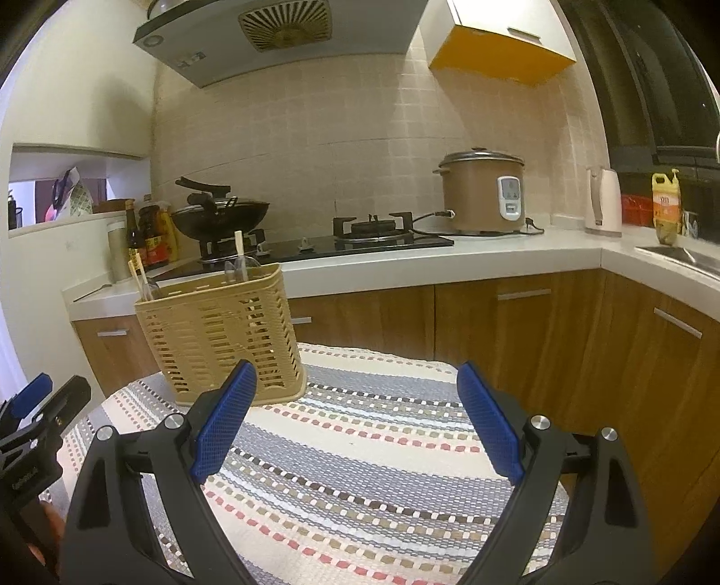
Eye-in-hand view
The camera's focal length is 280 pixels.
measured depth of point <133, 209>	71.1 centimetres
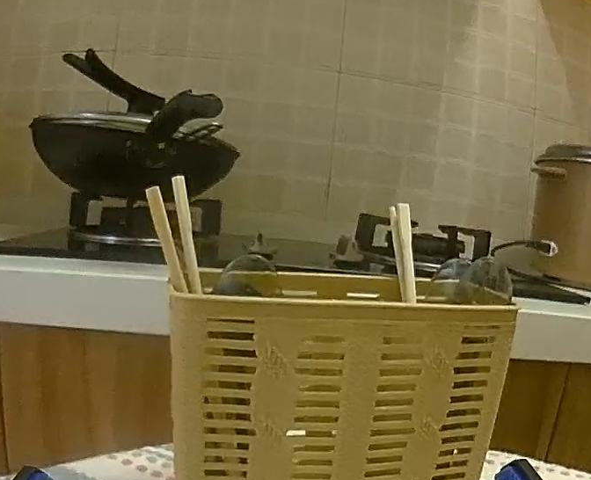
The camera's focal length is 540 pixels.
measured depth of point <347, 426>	26.1 centimetres
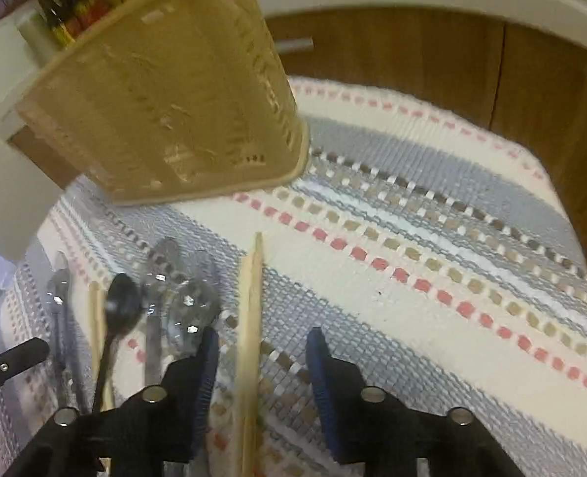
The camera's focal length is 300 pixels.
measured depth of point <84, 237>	24.7 centimetres
